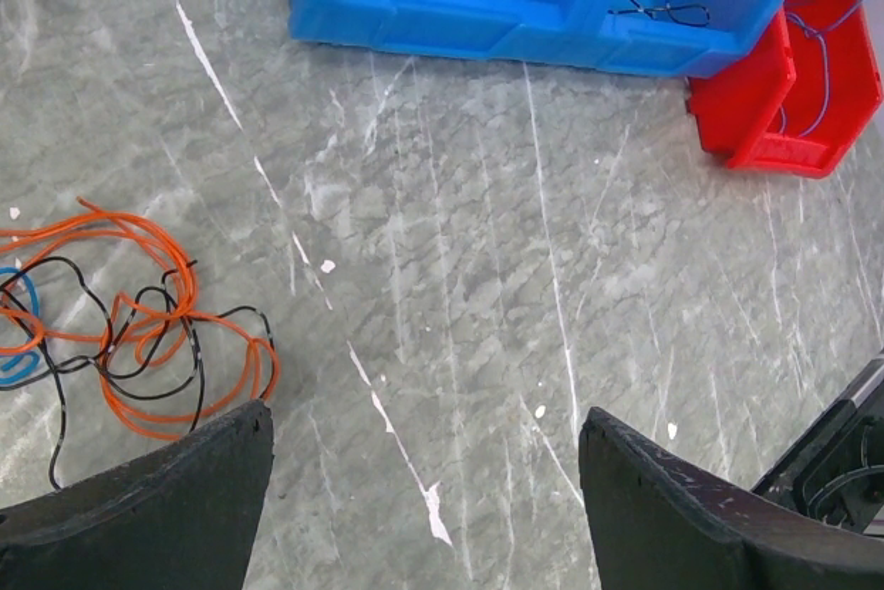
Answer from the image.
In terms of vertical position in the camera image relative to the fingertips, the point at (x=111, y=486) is further down.
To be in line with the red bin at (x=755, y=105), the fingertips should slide 8.2 inches to the right.
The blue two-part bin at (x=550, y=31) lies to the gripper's right.
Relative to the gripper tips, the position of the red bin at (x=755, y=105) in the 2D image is higher.
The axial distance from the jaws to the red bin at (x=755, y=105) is 12.1 inches.
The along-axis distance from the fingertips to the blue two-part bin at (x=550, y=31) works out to 10.0 inches.
